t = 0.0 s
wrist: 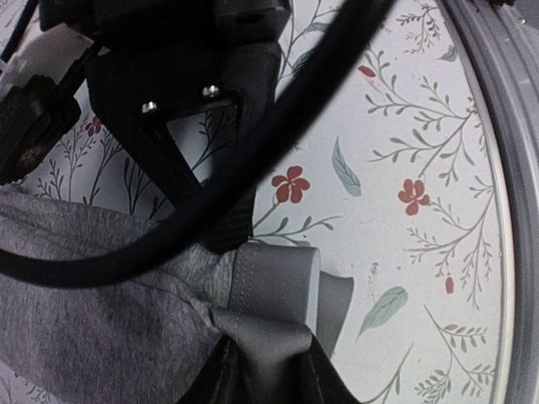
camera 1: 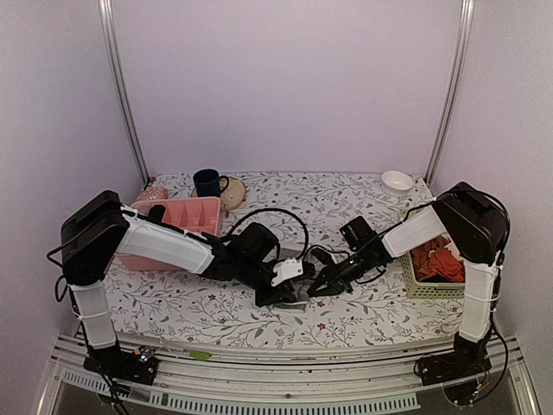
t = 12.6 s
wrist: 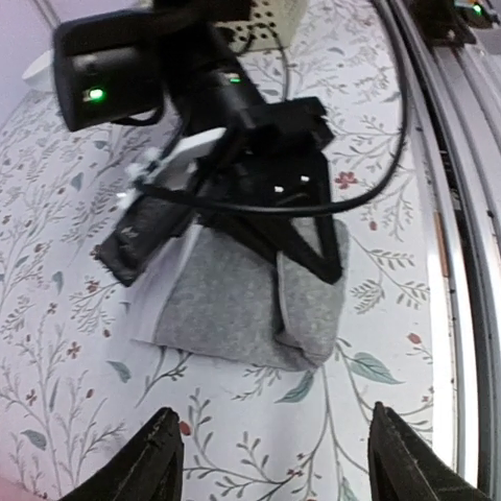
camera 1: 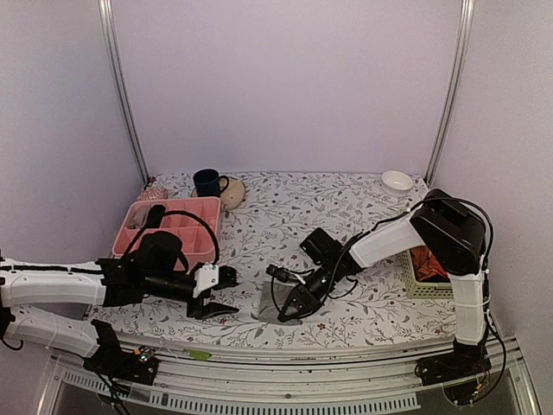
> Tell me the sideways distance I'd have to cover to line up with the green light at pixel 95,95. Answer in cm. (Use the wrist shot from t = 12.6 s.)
10.3 centimeters to the left
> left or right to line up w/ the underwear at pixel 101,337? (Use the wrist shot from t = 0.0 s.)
left
